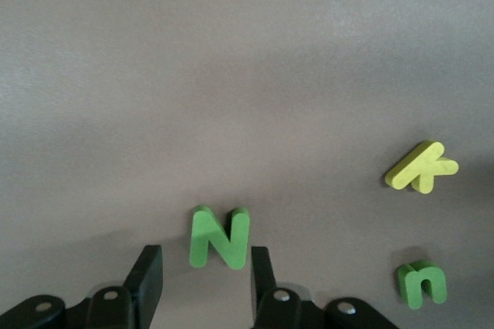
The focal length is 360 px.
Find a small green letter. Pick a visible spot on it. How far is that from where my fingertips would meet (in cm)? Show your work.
Where the fingertips would meet: pixel (204, 279), depth ≈ 16.4 cm
Small green letter: pixel (207, 229), depth ≈ 18.7 cm
Forward = object depth - fingertip depth = 18.7 - 16.4 = 2.3 cm
Right of the fingertips ≈ 0.0 cm
Down from the fingertips ≈ -1.7 cm
Straight-line distance = √(forward² + right² + down²) = √(2.3² + 0.0² + (-1.7)²) = 2.9 cm
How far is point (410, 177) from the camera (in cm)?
19.0
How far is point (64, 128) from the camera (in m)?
0.181
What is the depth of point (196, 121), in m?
0.185
